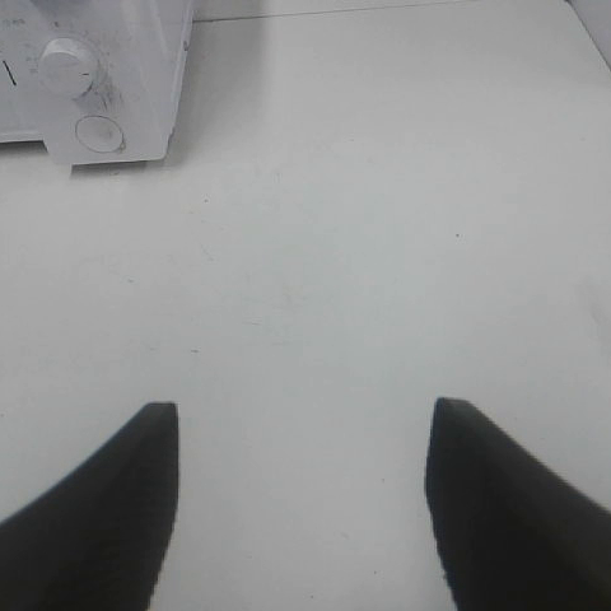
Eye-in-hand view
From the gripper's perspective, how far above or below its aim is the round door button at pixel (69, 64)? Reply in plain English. About 5.5 centimetres up.
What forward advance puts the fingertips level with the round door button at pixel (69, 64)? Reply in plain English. That'd be 36.0 centimetres.
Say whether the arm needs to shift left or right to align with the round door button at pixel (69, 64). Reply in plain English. Confirmed: left.
